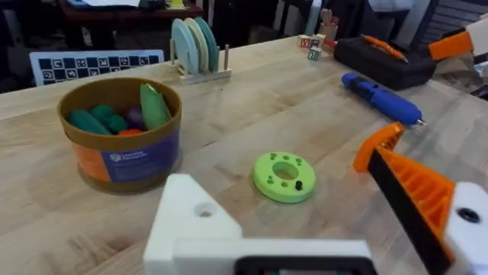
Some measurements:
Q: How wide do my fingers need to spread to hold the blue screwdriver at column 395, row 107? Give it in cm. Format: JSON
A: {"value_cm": 4.1}
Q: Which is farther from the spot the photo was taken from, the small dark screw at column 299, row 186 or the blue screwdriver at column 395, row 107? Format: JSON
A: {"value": "blue screwdriver"}
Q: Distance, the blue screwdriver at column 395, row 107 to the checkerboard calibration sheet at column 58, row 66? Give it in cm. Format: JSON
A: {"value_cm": 147.8}
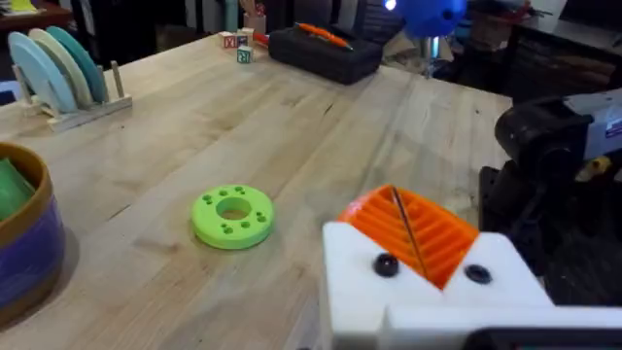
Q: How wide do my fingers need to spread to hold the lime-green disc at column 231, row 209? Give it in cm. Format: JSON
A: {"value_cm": 8.4}
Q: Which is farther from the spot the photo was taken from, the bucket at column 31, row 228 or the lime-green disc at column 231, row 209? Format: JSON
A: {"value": "lime-green disc"}
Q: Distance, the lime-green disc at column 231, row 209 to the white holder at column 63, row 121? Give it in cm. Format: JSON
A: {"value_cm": 29.8}
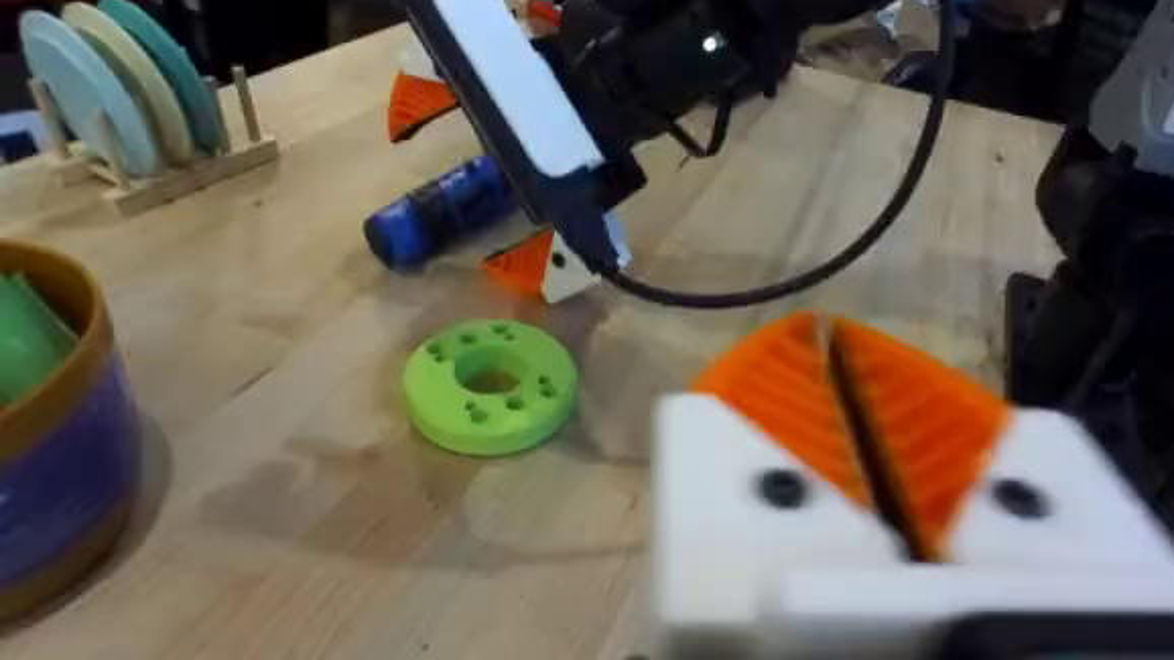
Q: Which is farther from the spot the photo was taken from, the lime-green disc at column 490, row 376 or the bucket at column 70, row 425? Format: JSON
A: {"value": "lime-green disc"}
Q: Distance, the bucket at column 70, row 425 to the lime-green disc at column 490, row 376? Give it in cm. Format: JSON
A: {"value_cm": 19.0}
